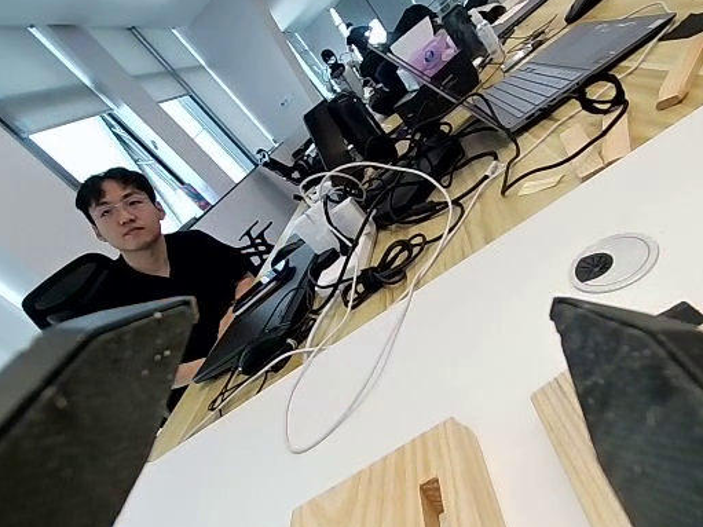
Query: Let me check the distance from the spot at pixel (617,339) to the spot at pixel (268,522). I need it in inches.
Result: Around 13.7 in, point to point.
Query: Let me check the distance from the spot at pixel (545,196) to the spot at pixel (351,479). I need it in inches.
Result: Around 13.2 in, point to point.
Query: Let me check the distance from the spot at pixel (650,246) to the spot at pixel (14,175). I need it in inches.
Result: Around 78.5 in, point to point.
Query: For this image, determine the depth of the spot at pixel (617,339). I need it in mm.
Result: That's 69 mm.
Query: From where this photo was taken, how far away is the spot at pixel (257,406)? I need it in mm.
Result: I'd say 511 mm.
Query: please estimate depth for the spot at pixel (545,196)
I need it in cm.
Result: Estimated at 43.2 cm.
